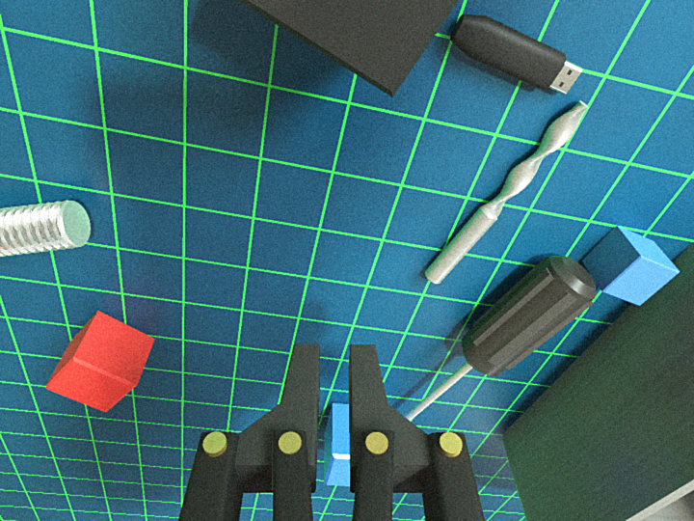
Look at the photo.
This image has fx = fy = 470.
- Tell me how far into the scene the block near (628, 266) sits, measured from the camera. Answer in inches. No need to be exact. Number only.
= 6
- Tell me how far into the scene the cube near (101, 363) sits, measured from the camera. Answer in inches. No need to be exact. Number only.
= 7
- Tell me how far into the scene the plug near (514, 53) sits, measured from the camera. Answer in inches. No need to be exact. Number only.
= 5
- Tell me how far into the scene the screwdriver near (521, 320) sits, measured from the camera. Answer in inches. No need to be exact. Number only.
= 7
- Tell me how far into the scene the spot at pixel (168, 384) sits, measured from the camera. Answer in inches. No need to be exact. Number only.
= 9
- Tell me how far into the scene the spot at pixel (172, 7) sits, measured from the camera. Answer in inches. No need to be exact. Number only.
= 5
